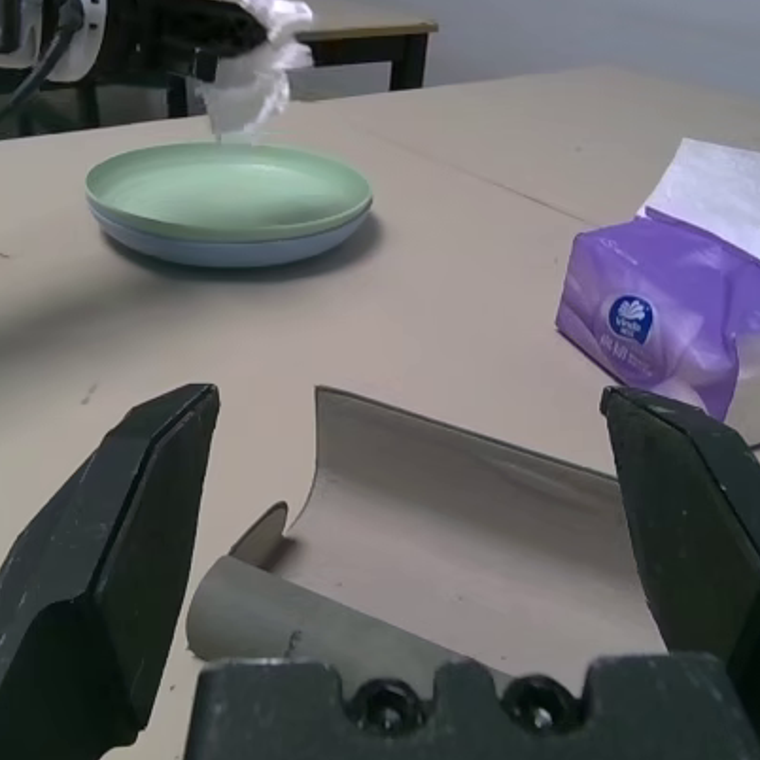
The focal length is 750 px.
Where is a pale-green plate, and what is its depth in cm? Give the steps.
Location: (197, 193)
Edge pixels: (87, 193), (369, 193)
Apparent size = 369 - 87 = 282 px
Real size: about 18.3 cm
Distance = focal length * real size / apparent size = 750 * 18.3 / 282 = 48.7 cm
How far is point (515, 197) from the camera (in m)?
0.598
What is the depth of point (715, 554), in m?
0.088
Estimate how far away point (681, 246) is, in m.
0.357
